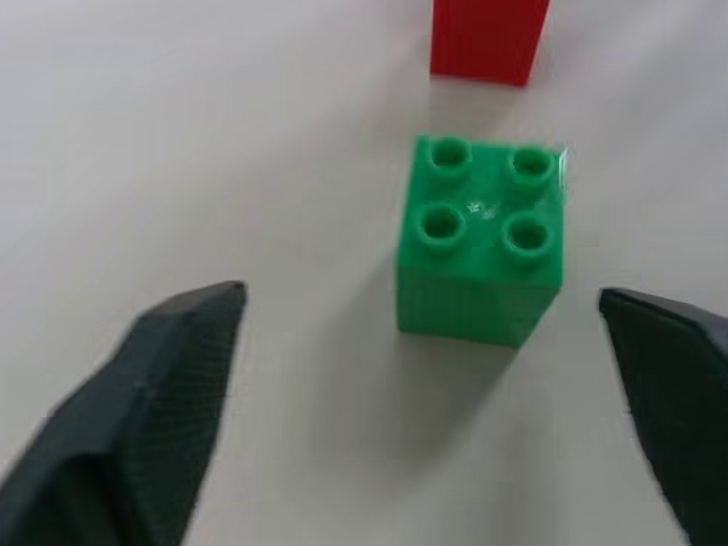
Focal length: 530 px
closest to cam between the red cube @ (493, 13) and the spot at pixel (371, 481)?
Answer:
the spot at pixel (371, 481)
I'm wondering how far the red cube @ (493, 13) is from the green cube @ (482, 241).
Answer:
approximately 8.7cm
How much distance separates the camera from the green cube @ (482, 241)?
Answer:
approximately 10.5cm
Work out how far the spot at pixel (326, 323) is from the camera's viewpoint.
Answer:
approximately 13.6cm
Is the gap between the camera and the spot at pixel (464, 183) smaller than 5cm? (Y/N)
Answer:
N
